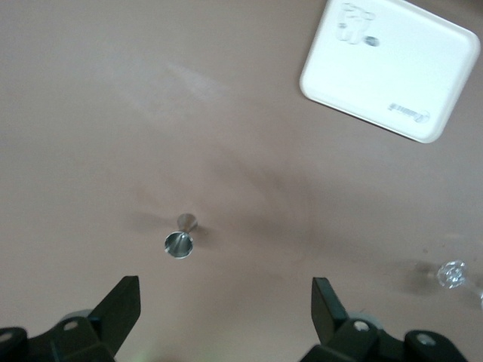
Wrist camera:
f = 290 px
jaw tips to the jigger at column 178, row 244 forward along the tool axis: 323 mm.
sideways move to the jigger at column 178, row 244: 100 mm left.
